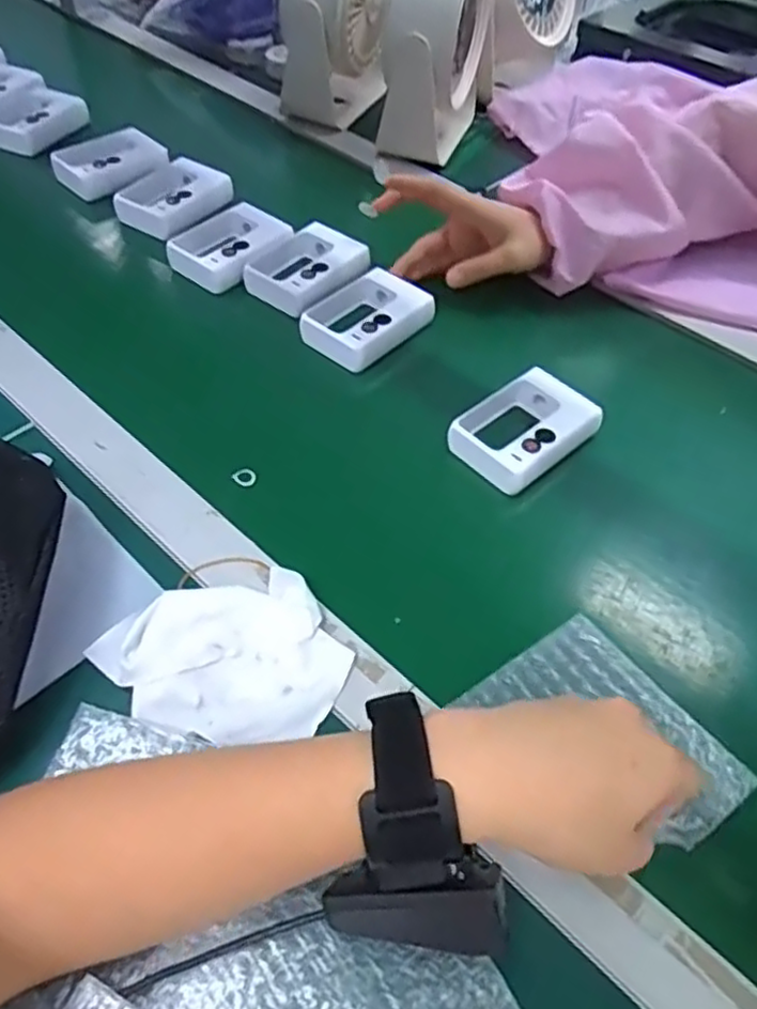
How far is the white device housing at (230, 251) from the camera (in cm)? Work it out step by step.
Endpoints: (179, 274), (280, 220)
Real size ≈ 10.1 cm
Size in pixels = √((280 - 179)² + (274 - 220)²) = 115 px
Focal length ≈ 720 px
Distance from the camera = focal length × real size / size in pixels = 720 × 10.1 / 115 = 63.2 cm
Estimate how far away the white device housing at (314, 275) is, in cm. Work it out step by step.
Endpoints: (261, 301), (353, 239)
Real size ≈ 9.6 cm
Size in pixels = √((353 - 261)² + (301 - 239)²) = 111 px
Distance from the camera = focal length × real size / size in pixels = 720 × 9.6 / 111 = 62.3 cm
